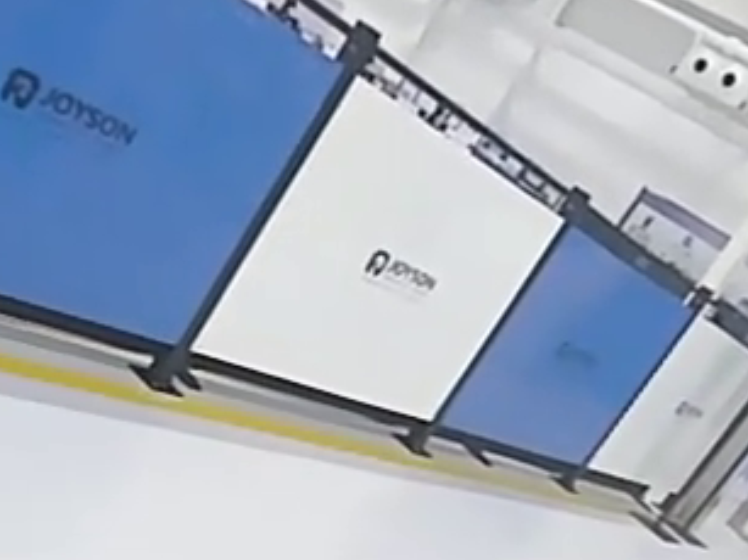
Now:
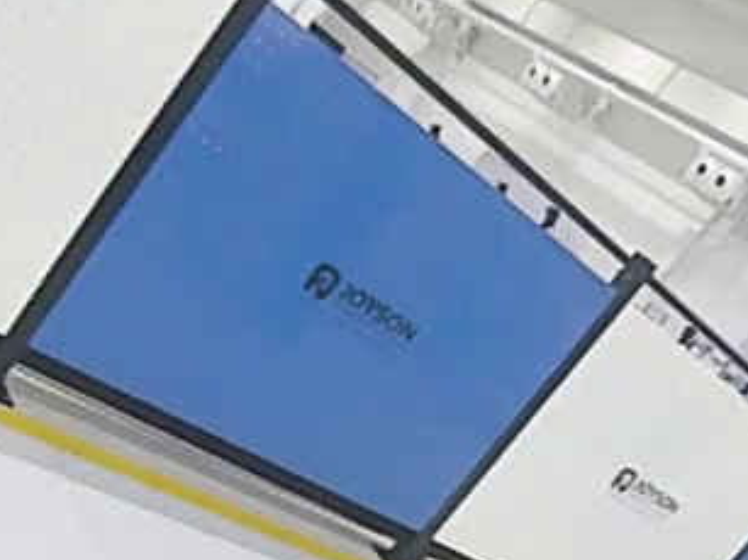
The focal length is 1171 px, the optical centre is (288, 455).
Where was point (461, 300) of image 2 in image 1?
[188, 94]
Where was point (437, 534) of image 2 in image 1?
[195, 344]
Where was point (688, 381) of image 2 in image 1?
[429, 152]
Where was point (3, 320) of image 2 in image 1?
out of view
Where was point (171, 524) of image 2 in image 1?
out of view
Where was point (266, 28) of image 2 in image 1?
out of view
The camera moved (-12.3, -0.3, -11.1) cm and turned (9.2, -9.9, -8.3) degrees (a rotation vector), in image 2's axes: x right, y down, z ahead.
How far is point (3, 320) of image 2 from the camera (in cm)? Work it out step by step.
Same point in image 1: out of view, so can't triangulate
Estimated depth: about 256.8 cm
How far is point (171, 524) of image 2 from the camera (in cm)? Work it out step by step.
Same point in image 1: out of view, so can't triangulate
Estimated depth: about 269.7 cm
